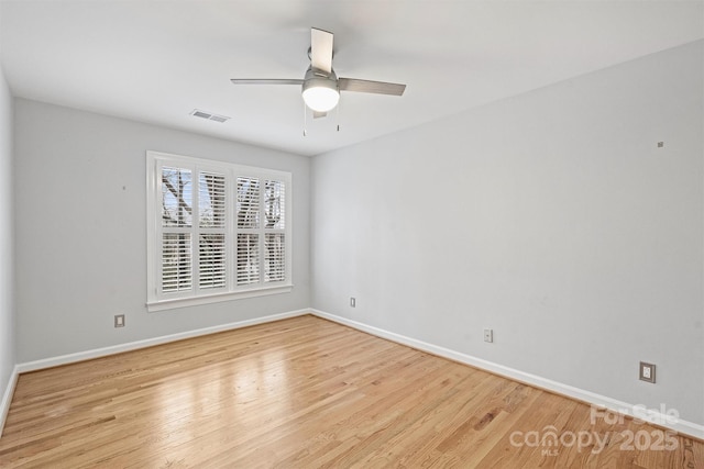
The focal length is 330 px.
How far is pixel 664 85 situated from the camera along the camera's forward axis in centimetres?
225

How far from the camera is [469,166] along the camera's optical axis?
332 centimetres

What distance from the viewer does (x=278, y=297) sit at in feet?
16.1

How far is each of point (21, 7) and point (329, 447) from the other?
10.0 feet

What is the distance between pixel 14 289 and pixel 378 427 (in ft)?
11.0

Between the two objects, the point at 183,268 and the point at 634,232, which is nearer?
the point at 634,232

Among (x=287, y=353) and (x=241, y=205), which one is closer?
(x=287, y=353)

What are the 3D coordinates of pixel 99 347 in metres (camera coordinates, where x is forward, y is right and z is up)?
(3.43, -2.62, -1.18)

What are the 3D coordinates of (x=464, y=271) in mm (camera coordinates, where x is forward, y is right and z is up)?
(3350, 1141, -379)

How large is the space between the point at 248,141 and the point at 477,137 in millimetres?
2887

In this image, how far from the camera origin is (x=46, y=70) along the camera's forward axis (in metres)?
2.52

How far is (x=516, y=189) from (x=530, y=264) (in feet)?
2.22

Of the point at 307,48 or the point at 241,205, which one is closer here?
the point at 307,48

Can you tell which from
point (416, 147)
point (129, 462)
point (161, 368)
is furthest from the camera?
point (416, 147)

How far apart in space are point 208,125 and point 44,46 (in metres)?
1.65

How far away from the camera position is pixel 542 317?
282 cm

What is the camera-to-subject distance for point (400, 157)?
12.9 feet

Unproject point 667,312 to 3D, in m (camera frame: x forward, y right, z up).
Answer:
(2.24, 2.13, -0.53)

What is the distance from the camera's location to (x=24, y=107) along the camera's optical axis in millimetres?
3045

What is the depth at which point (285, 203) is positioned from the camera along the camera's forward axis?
5004 millimetres

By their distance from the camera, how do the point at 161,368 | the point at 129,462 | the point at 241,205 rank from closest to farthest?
the point at 129,462
the point at 161,368
the point at 241,205

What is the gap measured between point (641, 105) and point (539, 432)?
2364 millimetres

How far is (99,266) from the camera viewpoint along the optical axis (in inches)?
135
